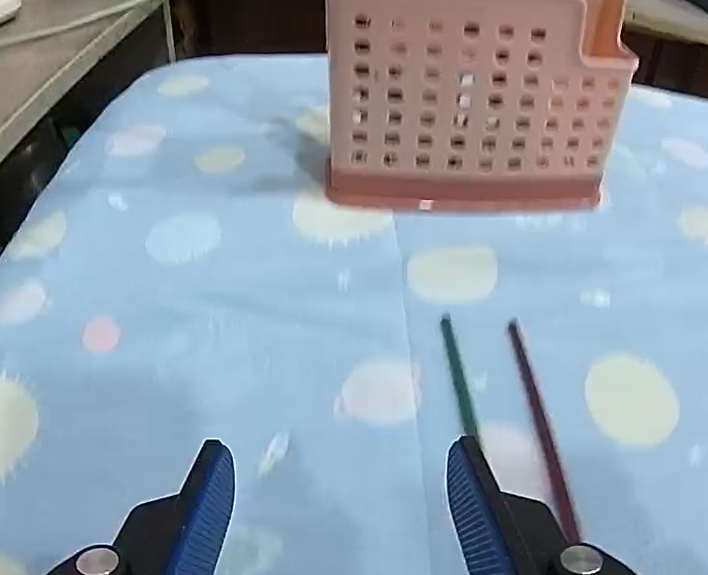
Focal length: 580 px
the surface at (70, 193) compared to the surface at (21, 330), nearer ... The surface at (21, 330)
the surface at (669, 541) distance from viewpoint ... 20.3 cm
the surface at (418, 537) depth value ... 21.0 cm
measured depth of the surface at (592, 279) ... 31.2 cm
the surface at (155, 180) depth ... 37.2 cm
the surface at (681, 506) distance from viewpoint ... 21.3 cm
